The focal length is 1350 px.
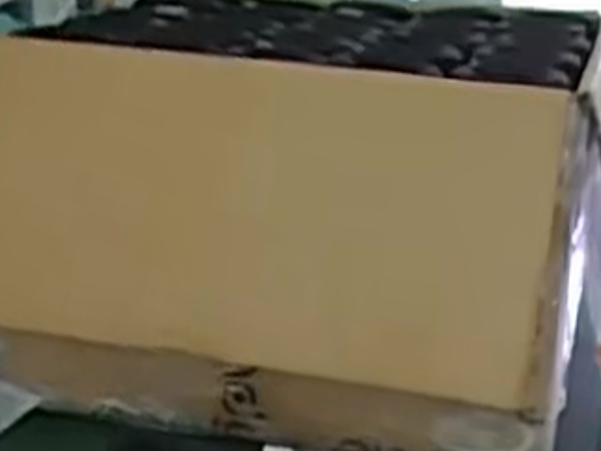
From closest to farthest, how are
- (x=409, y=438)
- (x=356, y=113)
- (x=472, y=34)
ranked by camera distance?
(x=356, y=113), (x=409, y=438), (x=472, y=34)

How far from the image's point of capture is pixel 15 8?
197.4cm

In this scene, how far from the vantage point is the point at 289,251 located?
2.515 ft

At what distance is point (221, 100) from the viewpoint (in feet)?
2.420

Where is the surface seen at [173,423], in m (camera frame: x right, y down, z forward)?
(-0.083, 0.129, 0.877)

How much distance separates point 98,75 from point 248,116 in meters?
0.095

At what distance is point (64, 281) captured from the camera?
810 mm

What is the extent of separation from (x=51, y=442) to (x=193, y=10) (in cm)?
34.8

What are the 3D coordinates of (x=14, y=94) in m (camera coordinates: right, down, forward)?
(-0.168, -0.077, 0.791)

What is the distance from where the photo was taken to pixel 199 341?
2.651 ft

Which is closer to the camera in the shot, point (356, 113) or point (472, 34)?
point (356, 113)

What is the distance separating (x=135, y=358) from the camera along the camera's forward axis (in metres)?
0.855

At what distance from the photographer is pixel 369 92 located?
74.2 centimetres

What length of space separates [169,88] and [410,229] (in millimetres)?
158

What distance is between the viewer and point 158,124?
2.466ft

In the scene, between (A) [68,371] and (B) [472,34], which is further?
(B) [472,34]

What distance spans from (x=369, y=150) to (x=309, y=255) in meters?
0.077

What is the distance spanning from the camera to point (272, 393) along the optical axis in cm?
84.5

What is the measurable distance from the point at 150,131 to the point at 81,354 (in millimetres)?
179

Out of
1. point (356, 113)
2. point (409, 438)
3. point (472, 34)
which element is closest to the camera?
point (356, 113)

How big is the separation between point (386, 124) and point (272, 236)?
0.095m

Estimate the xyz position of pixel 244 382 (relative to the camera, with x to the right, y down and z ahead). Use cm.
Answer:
(-3.6, 9.9, 85.2)

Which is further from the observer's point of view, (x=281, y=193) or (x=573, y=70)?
(x=573, y=70)
